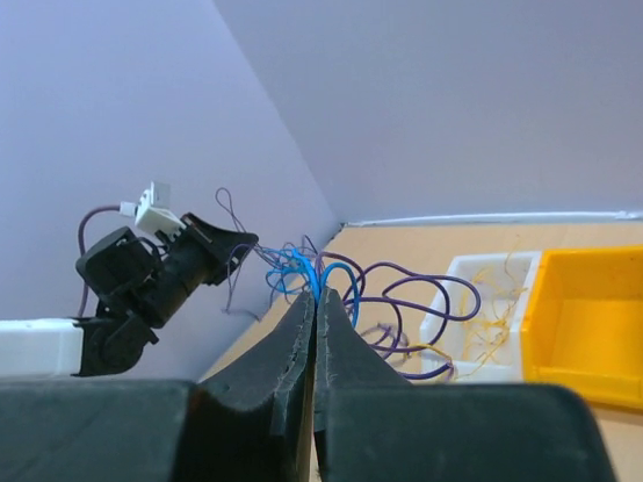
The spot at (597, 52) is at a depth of 56.3 centimetres.
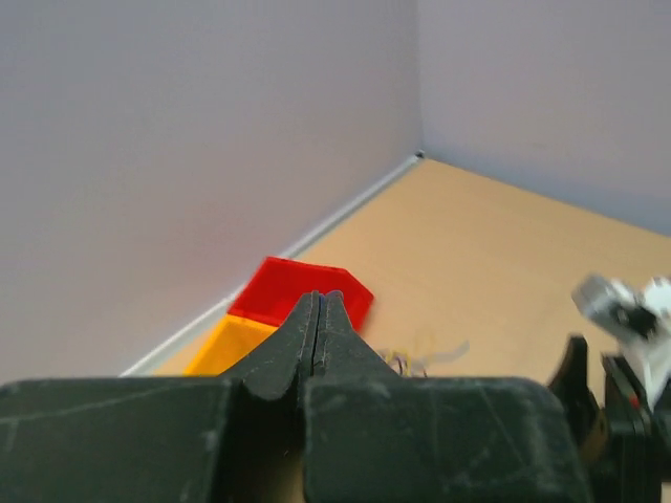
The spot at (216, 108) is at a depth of 56.8 centimetres.
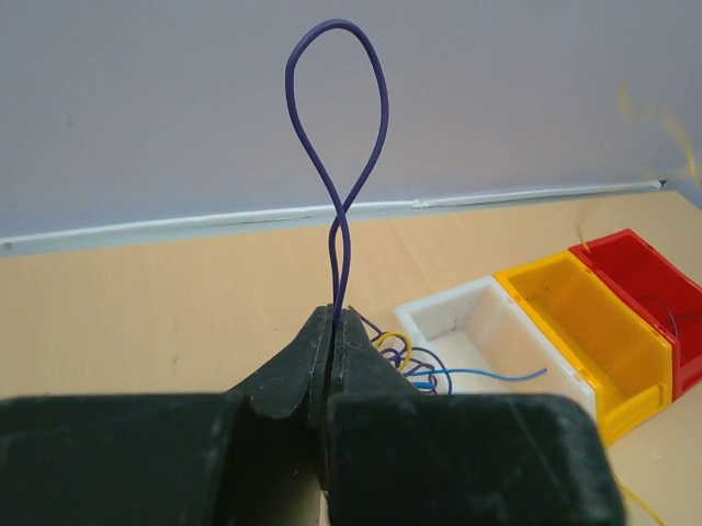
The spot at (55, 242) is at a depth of 46.4 centimetres.
